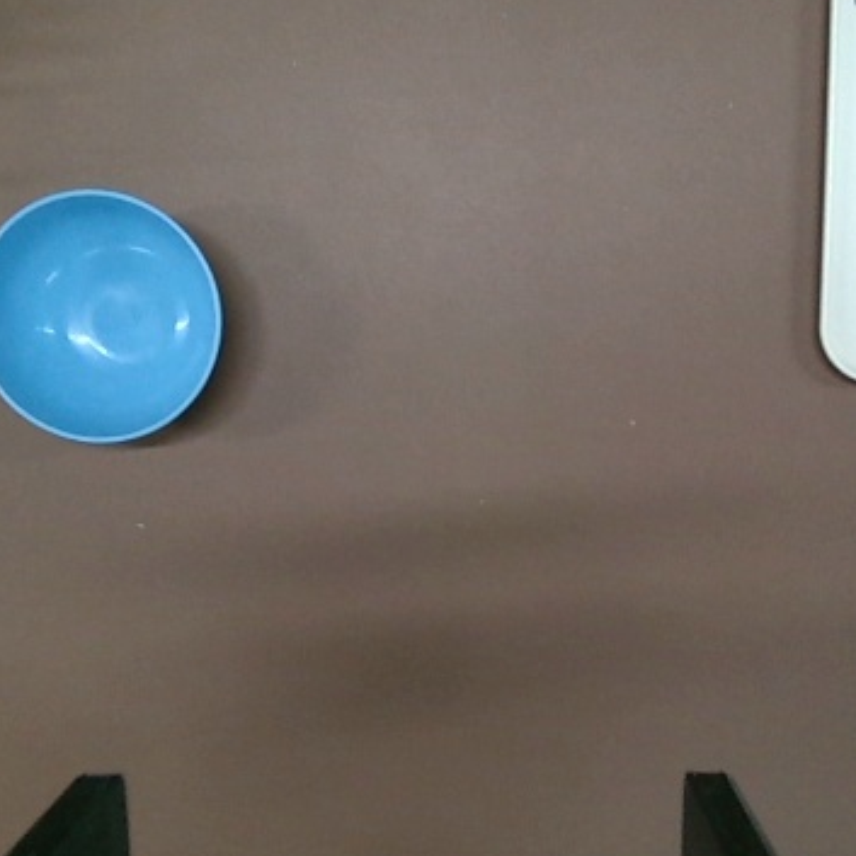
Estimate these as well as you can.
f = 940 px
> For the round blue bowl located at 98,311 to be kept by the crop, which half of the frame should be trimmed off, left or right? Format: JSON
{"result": "right"}
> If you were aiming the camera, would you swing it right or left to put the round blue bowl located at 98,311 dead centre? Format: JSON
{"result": "left"}
